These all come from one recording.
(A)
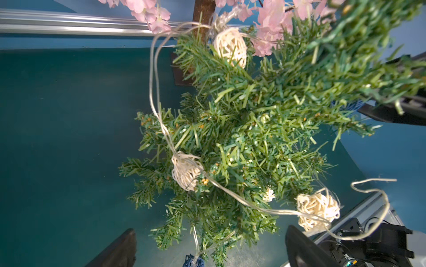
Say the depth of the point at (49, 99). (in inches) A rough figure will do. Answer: 14 inches
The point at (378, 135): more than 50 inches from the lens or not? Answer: nope
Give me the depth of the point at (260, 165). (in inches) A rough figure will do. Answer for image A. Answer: 5 inches
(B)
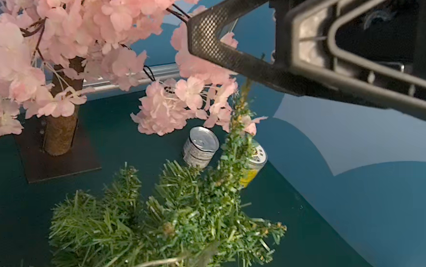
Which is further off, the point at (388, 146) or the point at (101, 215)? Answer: the point at (388, 146)
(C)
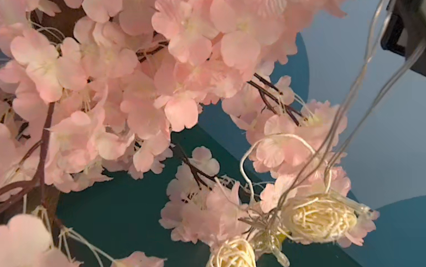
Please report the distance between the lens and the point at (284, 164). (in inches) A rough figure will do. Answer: 11 inches
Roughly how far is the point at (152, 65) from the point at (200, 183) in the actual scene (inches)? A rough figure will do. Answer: 7 inches
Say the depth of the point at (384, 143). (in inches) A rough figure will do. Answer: 29 inches
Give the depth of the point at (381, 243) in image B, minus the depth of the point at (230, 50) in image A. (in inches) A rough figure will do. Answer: 28 inches
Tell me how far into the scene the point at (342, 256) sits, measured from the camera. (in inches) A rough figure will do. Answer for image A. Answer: 16 inches
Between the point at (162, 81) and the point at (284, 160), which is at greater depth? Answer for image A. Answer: the point at (162, 81)
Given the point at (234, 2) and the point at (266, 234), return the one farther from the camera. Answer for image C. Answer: the point at (266, 234)
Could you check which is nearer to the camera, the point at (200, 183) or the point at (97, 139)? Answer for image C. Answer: the point at (97, 139)
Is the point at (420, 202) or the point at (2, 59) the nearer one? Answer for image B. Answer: the point at (2, 59)
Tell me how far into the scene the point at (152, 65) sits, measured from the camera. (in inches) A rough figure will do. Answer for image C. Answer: 10 inches
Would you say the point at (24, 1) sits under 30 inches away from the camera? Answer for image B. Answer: yep
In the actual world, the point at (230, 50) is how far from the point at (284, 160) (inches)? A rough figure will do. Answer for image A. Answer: 4 inches
